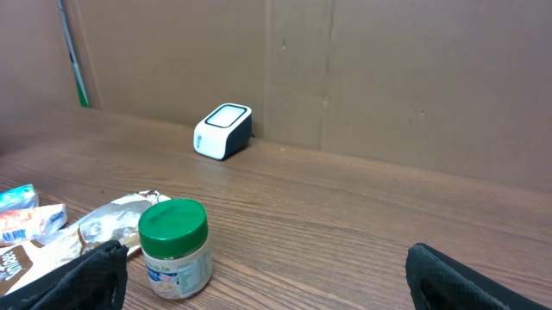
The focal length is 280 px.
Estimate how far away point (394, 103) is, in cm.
55.1
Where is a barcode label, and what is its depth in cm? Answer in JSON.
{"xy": [18, 235], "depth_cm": 33.8}
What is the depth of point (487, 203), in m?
0.46
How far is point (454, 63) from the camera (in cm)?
48.6
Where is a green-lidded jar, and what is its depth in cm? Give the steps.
Position in the image: (173, 227)
Endpoints: (144, 254), (210, 243)
Span in the image = sqrt((210 - 144)**2 + (254 - 243)**2) = 67 px
Physical span ~ 6.1 cm
Depth = focal length * physical span / span in the image = 280 * 6.1 / 67 = 25.5 cm
